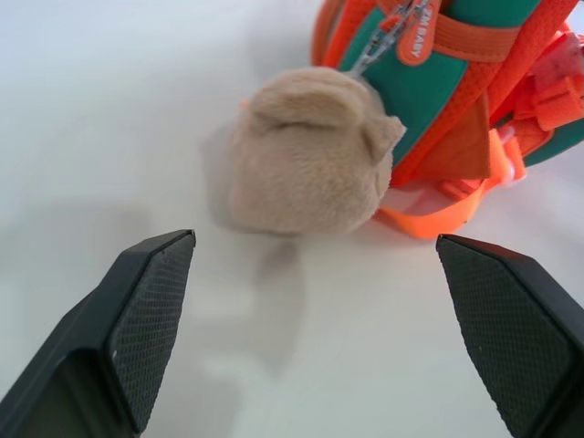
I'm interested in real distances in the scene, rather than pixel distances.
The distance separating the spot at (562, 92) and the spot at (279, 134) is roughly 5.7 inches.
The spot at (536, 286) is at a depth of 2.7 inches.
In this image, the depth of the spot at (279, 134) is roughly 5.0 inches.
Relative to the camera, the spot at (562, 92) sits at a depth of 6.7 inches.
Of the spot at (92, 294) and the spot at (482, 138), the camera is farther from the spot at (482, 138).
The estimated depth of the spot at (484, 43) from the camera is 5.3 inches.
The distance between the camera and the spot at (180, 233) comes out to 4.0 inches.
